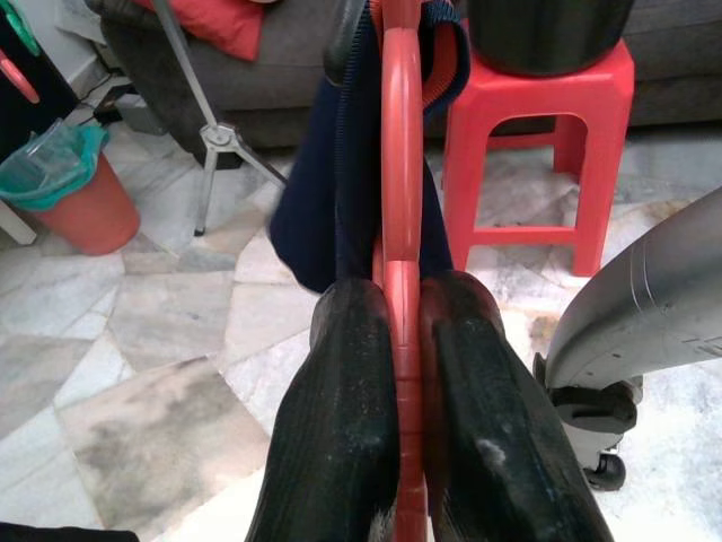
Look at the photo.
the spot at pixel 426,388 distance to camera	2.9 in
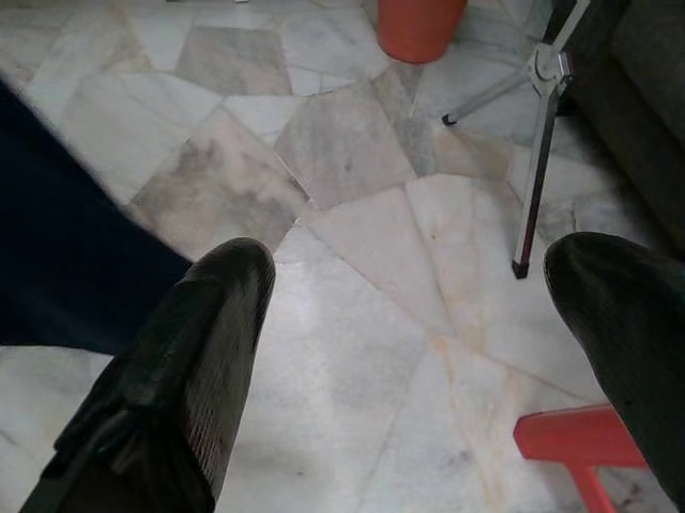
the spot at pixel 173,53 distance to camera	42.1 in
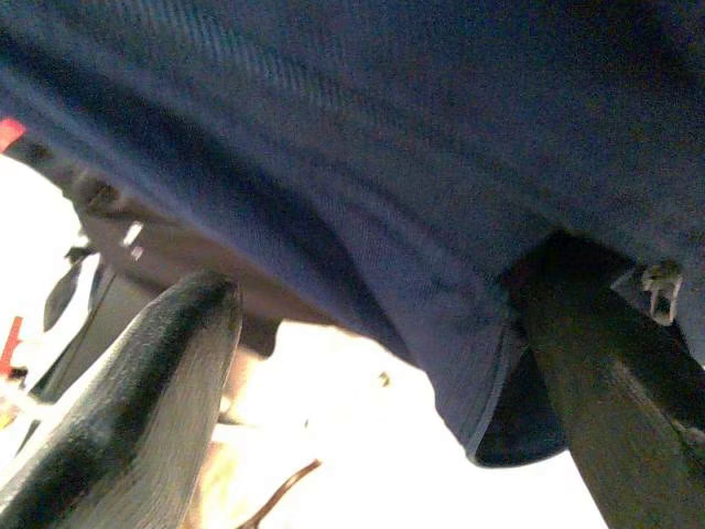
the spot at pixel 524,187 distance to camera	3.0 in
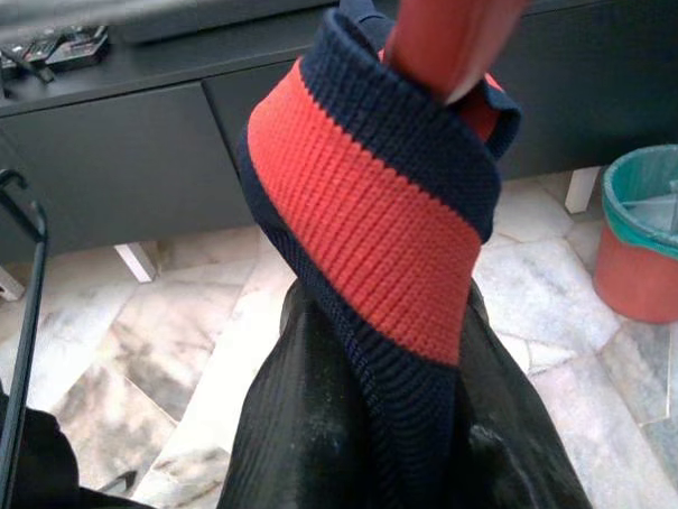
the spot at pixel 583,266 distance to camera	39.3 in
